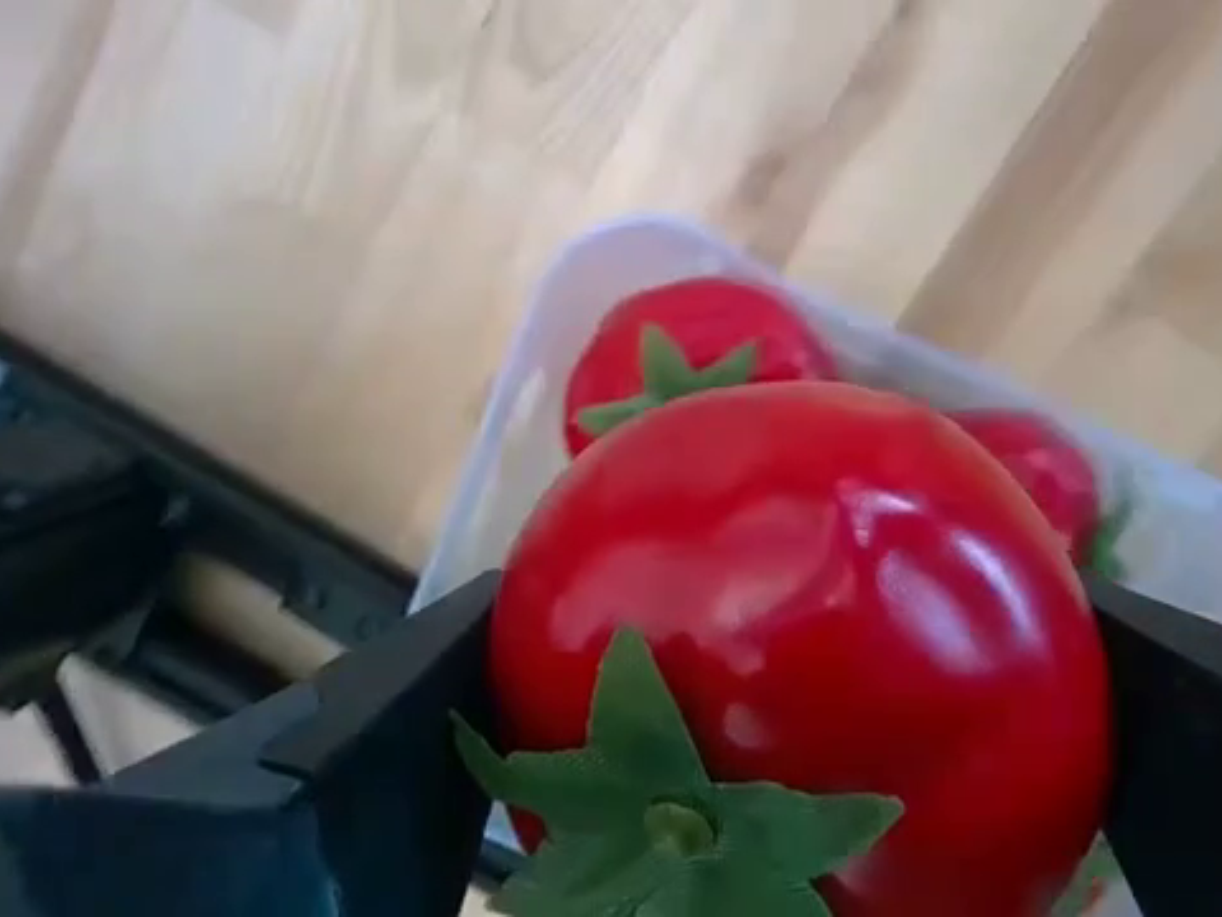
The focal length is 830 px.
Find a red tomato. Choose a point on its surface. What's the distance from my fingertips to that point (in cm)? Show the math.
Where the fingertips would meet: pixel (768, 611), depth ≈ 11.0 cm
Red tomato: pixel (790, 526), depth ≈ 7.3 cm
Forward = object depth - fingertip depth = 7.3 - 11.0 = -3.7 cm
Right of the fingertips ≈ -0.1 cm
Down from the fingertips ≈ -1.4 cm
Distance = √(forward² + right² + down²) = √((-3.7)² + (-0.1)² + (-1.4)²) = 4.0 cm
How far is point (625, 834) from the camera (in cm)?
7.3
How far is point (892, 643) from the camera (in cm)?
7.1
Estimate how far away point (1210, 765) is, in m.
0.071
